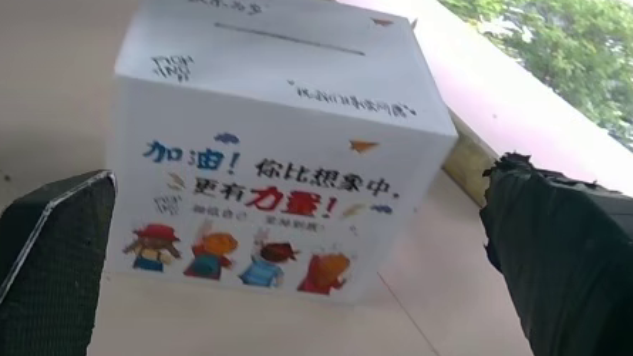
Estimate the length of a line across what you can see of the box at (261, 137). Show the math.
Physical span: about 17.2 cm
Opposite edges: (114, 118), (443, 161)
Span in pixels = sqrt((443 - 114)^2 + (161 - 118)^2) = 332 px
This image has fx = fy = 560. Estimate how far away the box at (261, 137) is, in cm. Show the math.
Depth = focal length * physical span / span in pixels = 560 * 17.2 / 332 = 29.0 cm
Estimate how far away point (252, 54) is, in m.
0.297
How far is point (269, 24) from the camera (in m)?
0.322
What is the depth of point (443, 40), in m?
0.706
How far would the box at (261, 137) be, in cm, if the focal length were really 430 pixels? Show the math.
Depth = focal length * physical span / span in pixels = 430 * 17.2 / 332 = 22.3 cm
